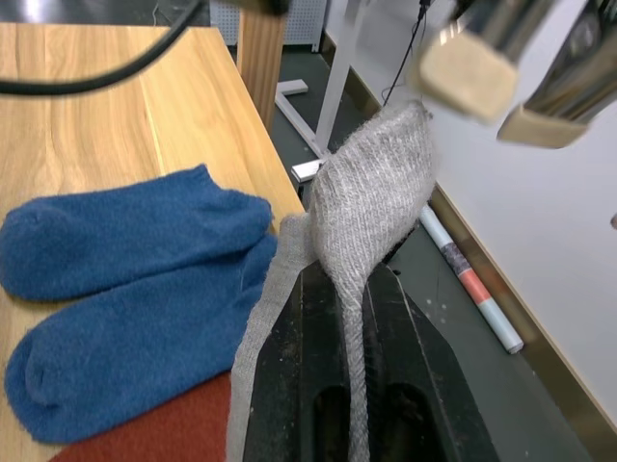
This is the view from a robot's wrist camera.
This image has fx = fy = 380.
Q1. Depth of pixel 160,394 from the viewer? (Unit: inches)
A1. About 7.7 inches from the camera.

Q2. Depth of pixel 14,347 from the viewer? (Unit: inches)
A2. About 7.6 inches from the camera.

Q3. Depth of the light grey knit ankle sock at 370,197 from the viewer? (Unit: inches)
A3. About 3.1 inches from the camera.

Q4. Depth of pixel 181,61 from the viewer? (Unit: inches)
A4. About 15.7 inches from the camera.

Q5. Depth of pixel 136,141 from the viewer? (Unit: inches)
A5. About 12.4 inches from the camera.

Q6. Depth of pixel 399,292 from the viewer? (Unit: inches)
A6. About 2.8 inches from the camera.

